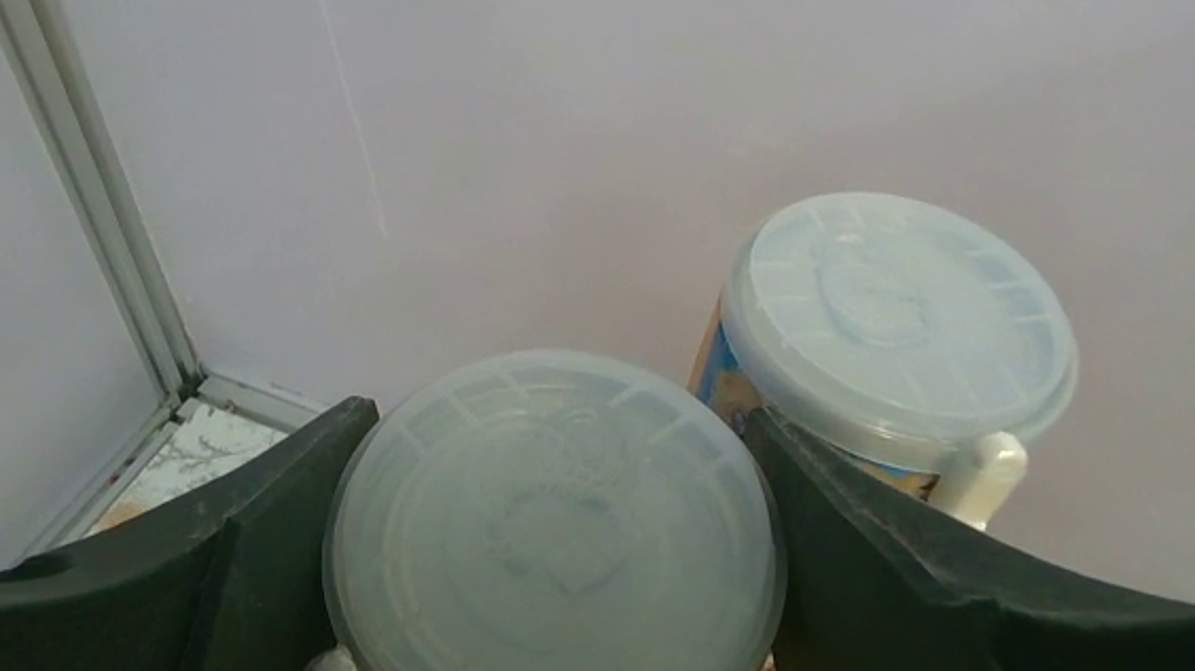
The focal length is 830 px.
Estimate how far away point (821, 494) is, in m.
0.101
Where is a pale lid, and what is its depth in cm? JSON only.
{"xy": [556, 559], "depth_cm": 11.2}
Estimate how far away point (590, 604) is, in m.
0.108
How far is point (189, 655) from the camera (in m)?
0.075
